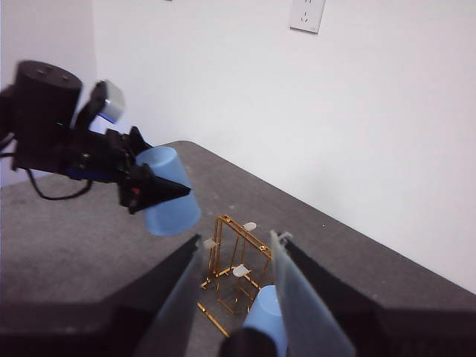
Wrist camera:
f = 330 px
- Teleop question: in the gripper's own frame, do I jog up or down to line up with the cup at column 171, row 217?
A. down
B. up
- A.
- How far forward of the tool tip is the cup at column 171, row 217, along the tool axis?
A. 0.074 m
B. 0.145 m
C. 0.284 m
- C.
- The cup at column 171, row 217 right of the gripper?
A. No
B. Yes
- A.
